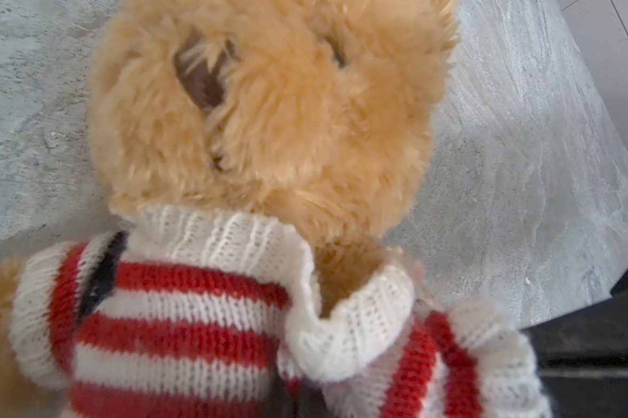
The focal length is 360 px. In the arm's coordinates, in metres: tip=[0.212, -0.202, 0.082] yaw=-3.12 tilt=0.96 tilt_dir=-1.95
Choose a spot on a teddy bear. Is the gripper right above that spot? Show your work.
Teddy bear: pixel (231, 325)
Going straight down, the gripper lands at: (291, 396)
Offset right in the image ≈ -0.021 m
Offset up in the image ≈ 0.015 m
Image right, in the arm's axes = (cos(yaw), sin(yaw)) = (cos(-3.12), sin(-3.12)) = (-1.000, -0.022)
Image up, in the arm's axes = (-sin(yaw), cos(yaw)) = (0.022, -1.000)
Move = offset right · image right + offset up · image up = -0.021 · (-1.000, -0.022) + 0.015 · (0.022, -1.000) = (0.021, -0.015) m
New position = tip + move = (0.212, -0.202) + (0.021, -0.015) = (0.233, -0.217) m
Length of the move = √(0.021² + (-0.015)²) = 0.026 m
Lined up (within 0.02 m)? 0.026 ≥ 0.02, so no
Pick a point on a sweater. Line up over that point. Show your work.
Sweater: pixel (163, 316)
Going straight down, the gripper lands at: (291, 396)
Offset right in the image ≈ -0.035 m
Offset up in the image ≈ 0.018 m
Image right, in the arm's axes = (cos(yaw), sin(yaw)) = (cos(-3.12), sin(-3.12)) = (-1.000, -0.022)
Image up, in the arm's axes = (-sin(yaw), cos(yaw)) = (0.022, -1.000)
Move = offset right · image right + offset up · image up = -0.035 · (-1.000, -0.022) + 0.018 · (0.022, -1.000) = (0.035, -0.017) m
New position = tip + move = (0.212, -0.202) + (0.035, -0.017) = (0.247, -0.219) m
Length of the move = √(0.035² + (-0.017)²) = 0.039 m
Lined up before moving (within 0.02 m)? 0.039 ≥ 0.02, so no
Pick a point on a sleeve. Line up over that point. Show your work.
Sleeve: pixel (56, 276)
Going straight down, the gripper lands at: (291, 396)
Offset right in the image ≈ -0.059 m
Offset up in the image ≈ 0.029 m
Image right, in the arm's axes = (cos(yaw), sin(yaw)) = (cos(-3.12), sin(-3.12)) = (-1.000, -0.022)
Image up, in the arm's axes = (-sin(yaw), cos(yaw)) = (0.022, -1.000)
Move = offset right · image right + offset up · image up = -0.059 · (-1.000, -0.022) + 0.029 · (0.022, -1.000) = (0.060, -0.028) m
New position = tip + move = (0.212, -0.202) + (0.060, -0.028) = (0.272, -0.230) m
Length of the move = √(0.060² + (-0.028)²) = 0.066 m
Lined up before moving (within 0.02 m)? 0.066 ≥ 0.02, so no
